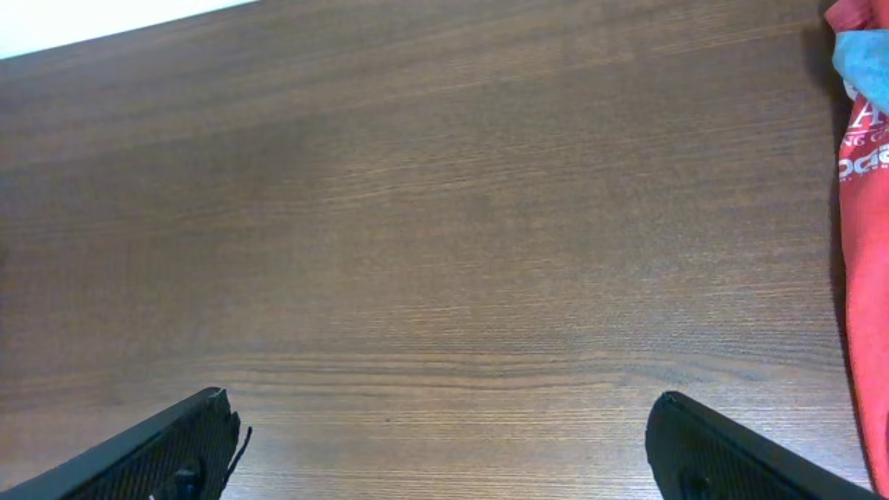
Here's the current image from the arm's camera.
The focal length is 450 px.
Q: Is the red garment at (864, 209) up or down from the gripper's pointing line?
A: down
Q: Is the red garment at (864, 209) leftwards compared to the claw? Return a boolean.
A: false
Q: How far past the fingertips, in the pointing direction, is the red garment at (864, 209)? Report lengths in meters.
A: 0.238 m
